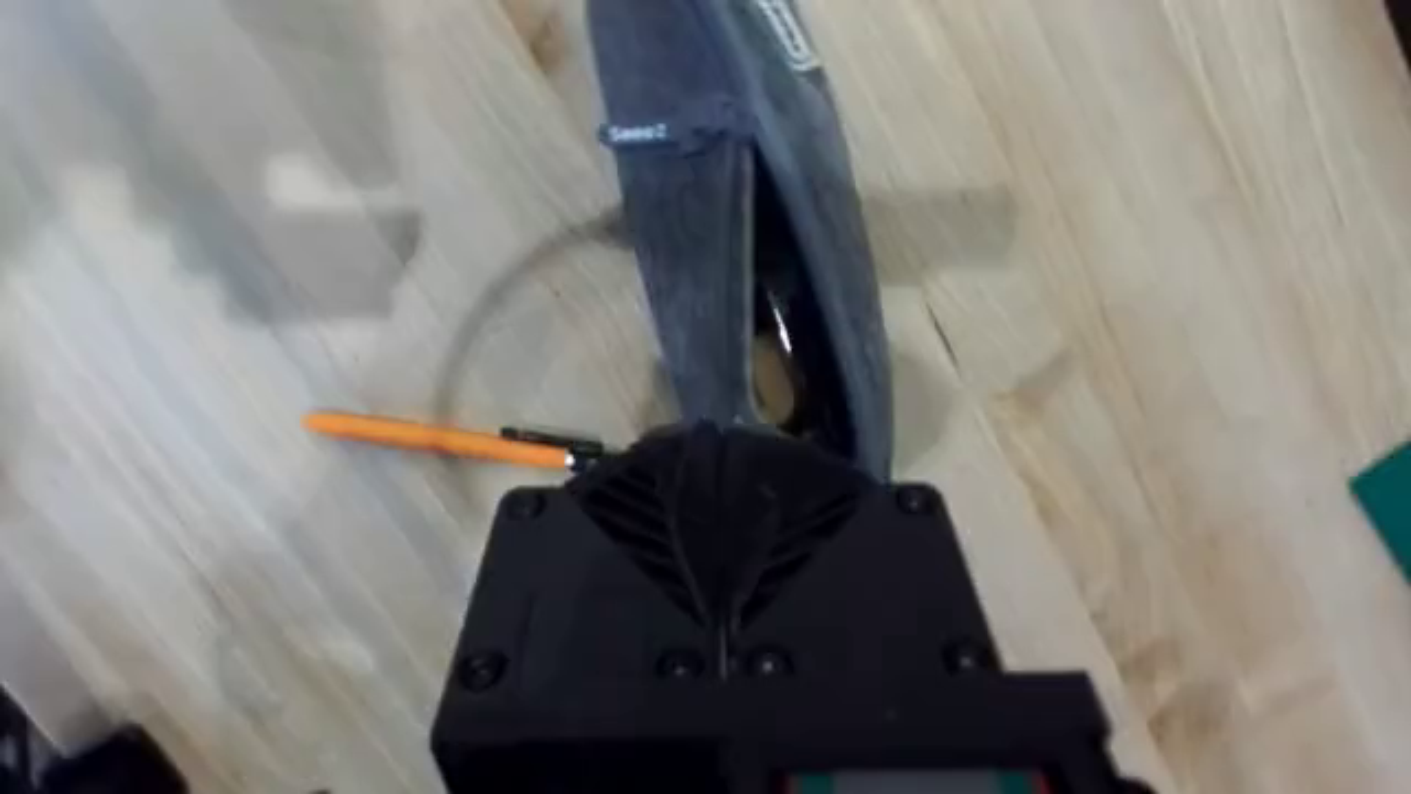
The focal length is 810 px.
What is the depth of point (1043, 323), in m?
0.35
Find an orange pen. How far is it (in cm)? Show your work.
Pixel: (345, 426)
Endpoints: (305, 420), (574, 459)
Apparent size = √((574 − 305)² + (459 − 420)²) = 272 px
Actual size ≈ 11.5 cm
Depth = focal length × actual size / apparent size = 810 × 11.5 / 272 = 34.2 cm
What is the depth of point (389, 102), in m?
0.32
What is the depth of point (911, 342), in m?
0.35
